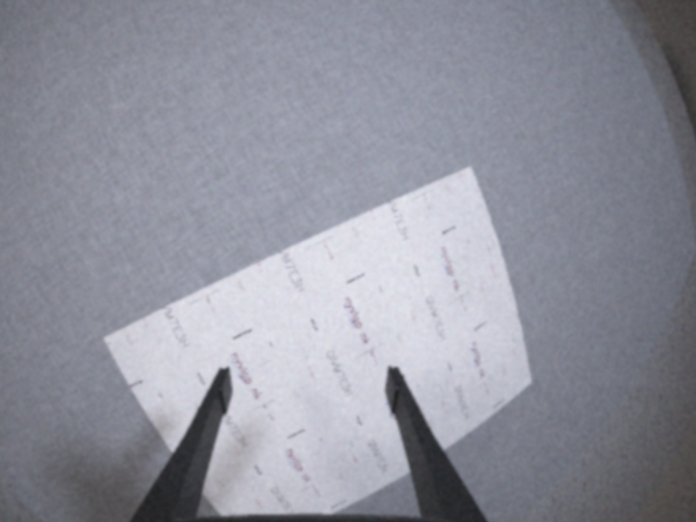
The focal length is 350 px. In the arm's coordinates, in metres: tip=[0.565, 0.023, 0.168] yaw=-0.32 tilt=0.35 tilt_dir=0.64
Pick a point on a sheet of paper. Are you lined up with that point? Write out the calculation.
Sheet of paper: at (336, 353)
Spot straight below the gripper: (278, 328)
Error right in the picture ≈ 0.040 m
Error up in the picture ≈ -0.018 m
Picture right, in the arm's axes = (cos(yaw), sin(yaw)) = (cos(-0.32), sin(-0.32)) = (0.949, -0.315)
Picture up, in the arm's axes = (-sin(yaw), cos(yaw)) = (0.315, 0.949)
Move = error right × picture right + error up × picture up = 0.040 × (0.949, -0.315) + (-0.018) × (0.315, 0.949) = (0.032, -0.030) m
New position = tip + move = (0.565, 0.023) + (0.032, -0.030) = (0.597, -0.007) m
Length of the move = √(0.032² + (-0.030)²) = 0.044 m
Lined up (within 0.02 m)? 0.044 ≥ 0.02, so no
